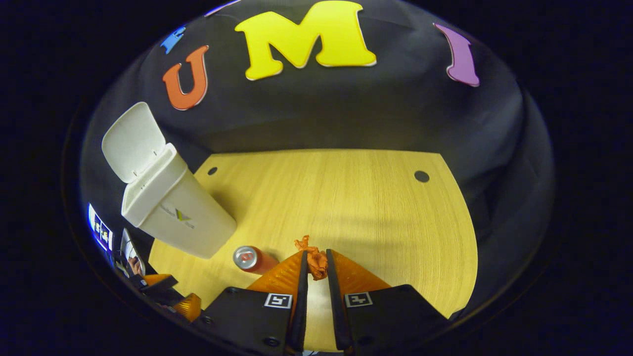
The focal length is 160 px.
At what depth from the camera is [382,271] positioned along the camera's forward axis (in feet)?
0.93

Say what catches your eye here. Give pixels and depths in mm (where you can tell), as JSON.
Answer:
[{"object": "crumpled orange paper", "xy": [315, 258]}, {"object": "bin", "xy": [171, 209]}, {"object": "can", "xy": [249, 258], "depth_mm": 227}]

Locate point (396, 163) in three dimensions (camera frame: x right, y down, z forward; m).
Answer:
(0.274, -0.072, 0.495)

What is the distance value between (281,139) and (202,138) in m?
0.39

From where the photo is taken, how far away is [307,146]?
56.0 cm

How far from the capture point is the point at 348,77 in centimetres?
32.3

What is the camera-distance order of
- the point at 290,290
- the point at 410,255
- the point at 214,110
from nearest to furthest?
the point at 290,290
the point at 410,255
the point at 214,110

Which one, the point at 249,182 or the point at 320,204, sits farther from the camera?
the point at 249,182

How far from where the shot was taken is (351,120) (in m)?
0.44

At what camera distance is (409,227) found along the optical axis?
344 mm

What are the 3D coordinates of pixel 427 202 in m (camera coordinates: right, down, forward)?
(0.320, 0.067, 0.378)

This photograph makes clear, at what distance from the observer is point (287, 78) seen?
0.34m

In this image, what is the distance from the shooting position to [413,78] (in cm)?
27.2

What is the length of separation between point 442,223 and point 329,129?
0.47 metres

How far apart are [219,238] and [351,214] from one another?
0.38 metres

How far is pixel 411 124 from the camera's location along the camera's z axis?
1.309 ft

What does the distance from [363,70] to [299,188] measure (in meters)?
0.43
